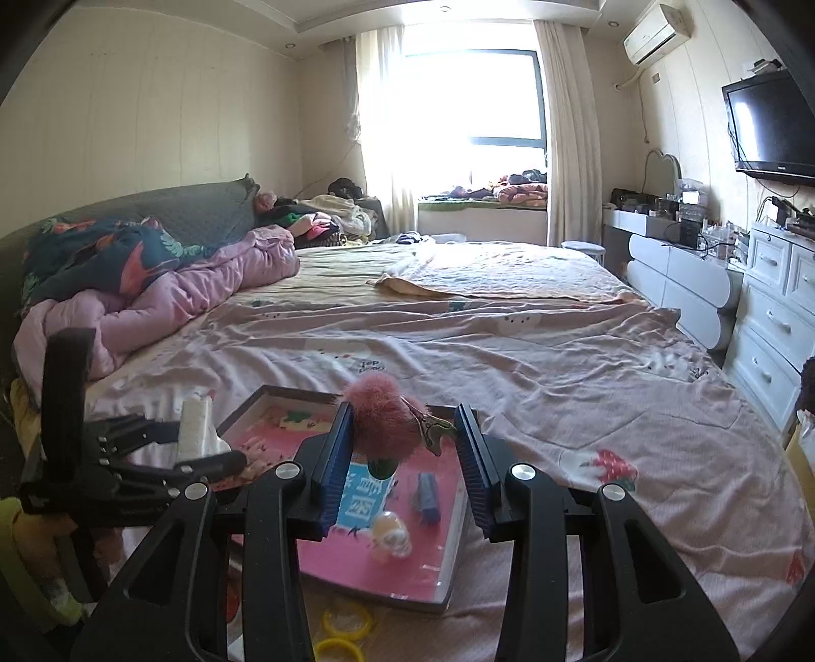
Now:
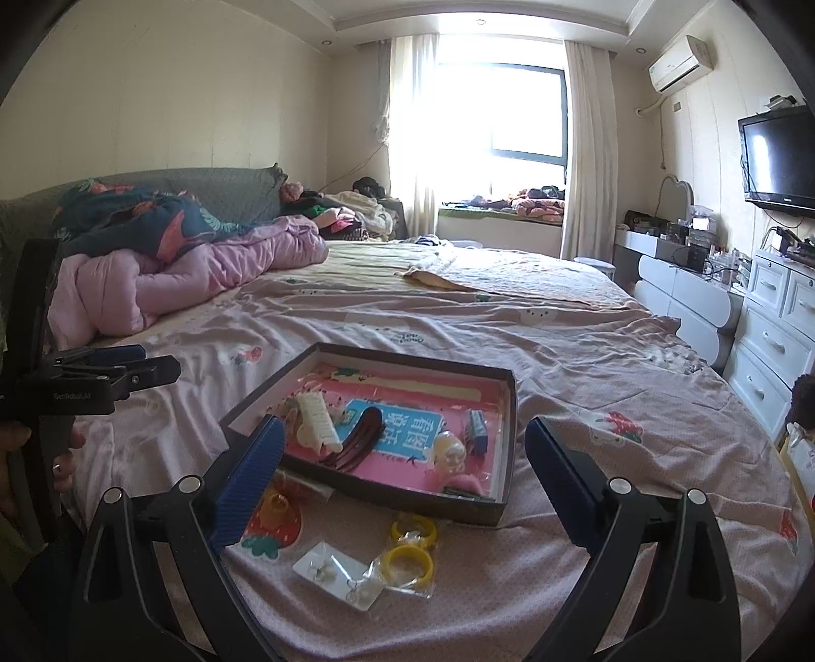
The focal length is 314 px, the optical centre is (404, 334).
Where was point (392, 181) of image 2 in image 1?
[368, 179]
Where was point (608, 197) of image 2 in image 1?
[592, 177]
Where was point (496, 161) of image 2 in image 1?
[474, 149]
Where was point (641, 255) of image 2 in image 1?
[630, 234]
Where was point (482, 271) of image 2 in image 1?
[460, 270]
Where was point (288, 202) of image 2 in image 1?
[262, 212]
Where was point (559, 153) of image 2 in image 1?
[538, 136]
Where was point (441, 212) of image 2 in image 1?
[421, 206]
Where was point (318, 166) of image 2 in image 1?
[293, 172]
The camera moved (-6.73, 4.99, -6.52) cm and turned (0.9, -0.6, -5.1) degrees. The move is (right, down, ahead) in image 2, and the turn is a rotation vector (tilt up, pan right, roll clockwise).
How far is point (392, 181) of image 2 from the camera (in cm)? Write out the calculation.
Match in image 1: (368, 179)
Lens distortion: too large to triangulate
Depth ≈ 275.2 cm
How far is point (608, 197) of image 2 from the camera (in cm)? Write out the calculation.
Match in image 1: (592, 177)
Lens distortion: too large to triangulate
Depth ≈ 217.2 cm
